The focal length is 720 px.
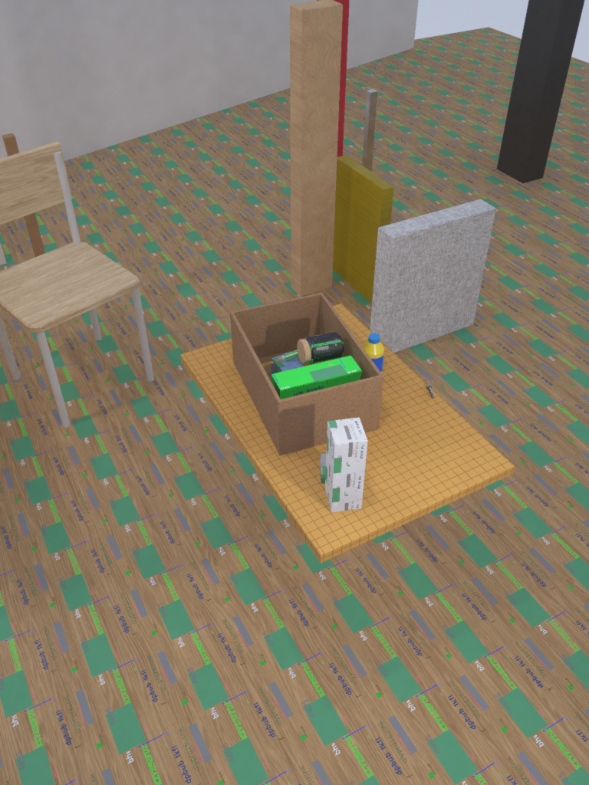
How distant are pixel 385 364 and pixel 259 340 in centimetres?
35.1

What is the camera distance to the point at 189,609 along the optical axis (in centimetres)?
209.3

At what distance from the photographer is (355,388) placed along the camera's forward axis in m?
1.664

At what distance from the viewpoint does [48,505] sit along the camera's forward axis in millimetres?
2388

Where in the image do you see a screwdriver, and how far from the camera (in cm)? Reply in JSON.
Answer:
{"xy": [284, 358], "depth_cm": 185.0}

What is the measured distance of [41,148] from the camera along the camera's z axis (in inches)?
98.73

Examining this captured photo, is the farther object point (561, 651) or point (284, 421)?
point (561, 651)

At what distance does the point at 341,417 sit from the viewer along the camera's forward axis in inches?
67.28

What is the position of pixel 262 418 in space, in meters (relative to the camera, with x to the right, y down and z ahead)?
(-0.079, 0.066, 1.798)

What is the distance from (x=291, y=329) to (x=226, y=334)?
1.173 m

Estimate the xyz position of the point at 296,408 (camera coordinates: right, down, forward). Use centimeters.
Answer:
(0.4, 3.7, 163.7)

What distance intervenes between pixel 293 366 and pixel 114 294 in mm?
964

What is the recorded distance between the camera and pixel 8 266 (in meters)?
3.538

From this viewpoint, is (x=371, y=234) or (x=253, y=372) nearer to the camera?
(x=253, y=372)

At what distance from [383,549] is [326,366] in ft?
2.571

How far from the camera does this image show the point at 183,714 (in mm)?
1860

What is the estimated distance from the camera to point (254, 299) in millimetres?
3315

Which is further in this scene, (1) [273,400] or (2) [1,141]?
(2) [1,141]
